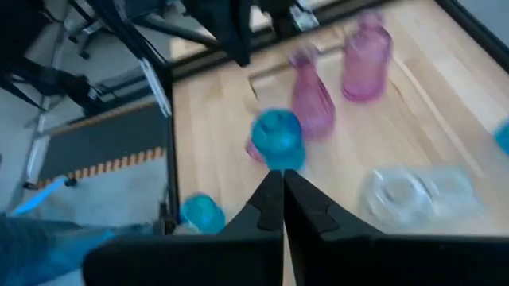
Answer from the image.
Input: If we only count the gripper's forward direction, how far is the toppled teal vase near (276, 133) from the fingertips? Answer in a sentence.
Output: The gripper's remaining advance to be level with the toppled teal vase near (276, 133) is 20.5 centimetres.
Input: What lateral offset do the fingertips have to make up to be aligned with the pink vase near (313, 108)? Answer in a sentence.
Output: The TCP must translate sideways to align with the pink vase near (313, 108), by 7.8 centimetres right.
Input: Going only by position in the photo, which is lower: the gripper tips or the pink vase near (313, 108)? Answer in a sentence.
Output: In the photo, the gripper tips appear lower than the pink vase near (313, 108).
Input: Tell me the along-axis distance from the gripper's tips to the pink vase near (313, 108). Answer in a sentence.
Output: Measured along the approach axis, the fingertips are short of the pink vase near (313, 108) by 27.8 centimetres.
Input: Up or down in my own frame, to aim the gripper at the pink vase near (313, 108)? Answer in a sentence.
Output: In the gripper's own frame, pointing straight at the pink vase near (313, 108) requires the gripper to move down.
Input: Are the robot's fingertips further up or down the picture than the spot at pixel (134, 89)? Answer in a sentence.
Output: In the picture, the robot's fingertips appear further down.
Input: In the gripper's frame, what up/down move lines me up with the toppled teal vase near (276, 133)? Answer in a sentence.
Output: The gripper's vertical error to the toppled teal vase near (276, 133), expressed in its own frame, is 4.7 centimetres down.
